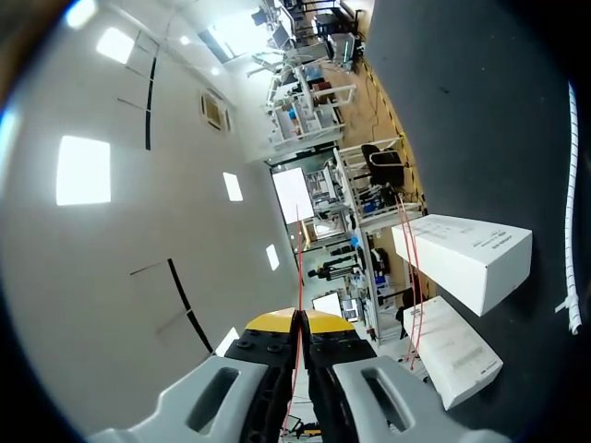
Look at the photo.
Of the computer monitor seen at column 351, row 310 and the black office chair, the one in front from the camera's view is the black office chair.
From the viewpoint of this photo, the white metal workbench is 184.3 centimeters away.
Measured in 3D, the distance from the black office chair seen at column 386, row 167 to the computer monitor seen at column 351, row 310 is 196.5 centimeters.
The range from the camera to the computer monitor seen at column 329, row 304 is 239.5 centimeters.
